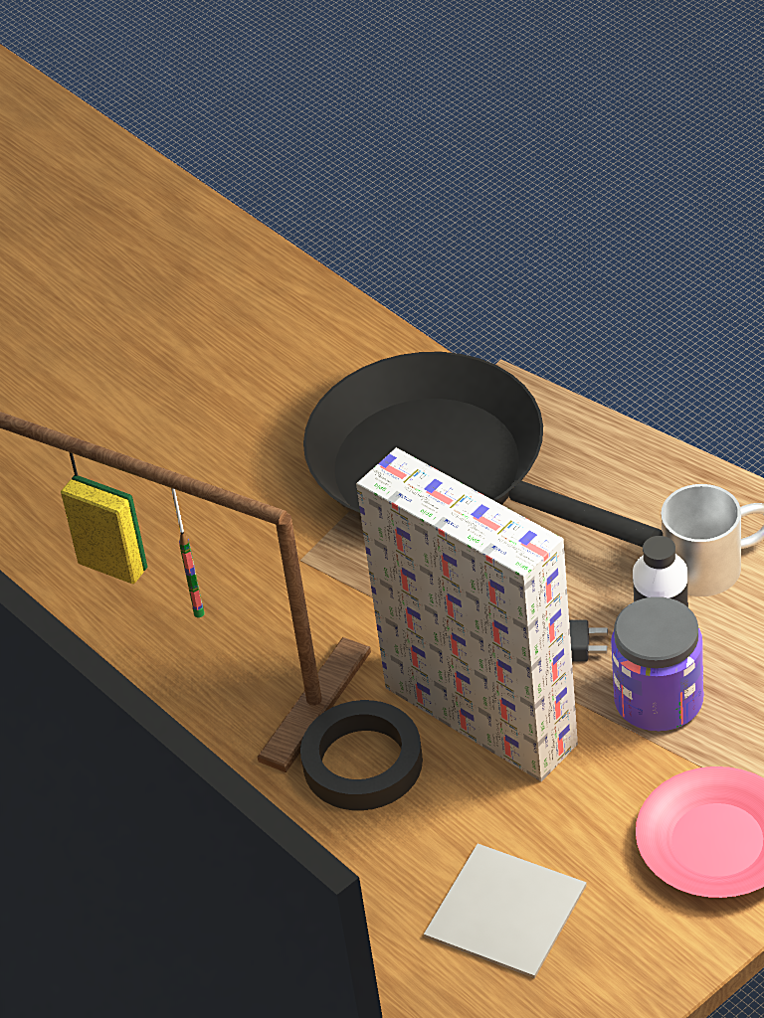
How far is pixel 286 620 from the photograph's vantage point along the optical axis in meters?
2.773

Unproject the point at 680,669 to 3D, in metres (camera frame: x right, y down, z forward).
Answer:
(0.267, 0.144, 2.575)

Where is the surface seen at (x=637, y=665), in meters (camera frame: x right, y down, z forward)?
(0.229, 0.140, 2.578)

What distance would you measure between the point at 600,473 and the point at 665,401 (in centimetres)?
100.4

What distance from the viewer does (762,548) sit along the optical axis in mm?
2780

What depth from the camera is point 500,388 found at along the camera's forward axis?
2.922m

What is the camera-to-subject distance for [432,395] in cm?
295.8

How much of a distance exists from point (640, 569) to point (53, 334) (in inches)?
30.24

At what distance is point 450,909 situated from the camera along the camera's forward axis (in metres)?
2.517

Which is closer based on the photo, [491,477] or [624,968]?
[624,968]

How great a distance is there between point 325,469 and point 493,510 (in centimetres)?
44.8

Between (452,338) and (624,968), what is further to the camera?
(452,338)

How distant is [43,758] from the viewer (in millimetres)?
2257

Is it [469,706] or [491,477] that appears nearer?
[469,706]

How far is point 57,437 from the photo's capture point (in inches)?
102.16

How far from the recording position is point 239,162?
428.3 cm

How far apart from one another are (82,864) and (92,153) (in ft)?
3.889
